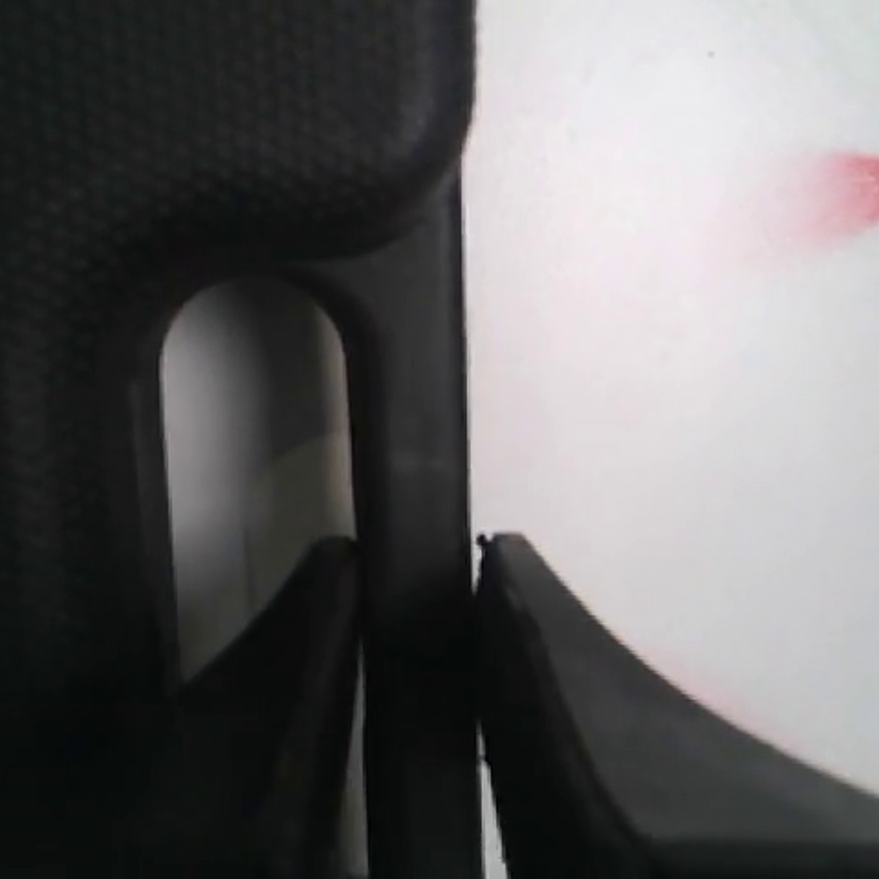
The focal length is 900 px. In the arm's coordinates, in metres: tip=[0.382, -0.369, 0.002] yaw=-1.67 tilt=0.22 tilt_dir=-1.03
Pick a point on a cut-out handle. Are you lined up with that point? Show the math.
Cut-out handle: pixel (409, 405)
Where the gripper would land: (426, 639)
Gap right in the image ~ -0.005 m
Gap up in the image ~ 0.036 m
Image right, in the arm's axes = (cos(yaw), sin(yaw)) = (cos(-1.67), sin(-1.67)) = (-0.099, -0.995)
Image up, in the arm's axes = (-sin(yaw), cos(yaw)) = (0.995, -0.099)
Move = gap right * image right + gap up * image up = -0.005 * (-0.099, -0.995) + 0.036 * (0.995, -0.099) = (0.036, 0.001) m
Target = tip + move = (0.382, -0.369) + (0.036, 0.001) = (0.418, -0.368) m
Distance to move = sqrt(0.036**2 + 0.001**2) = 0.036 m
Lined up (within 0.02 m)? 0.036 >= 0.02, so no
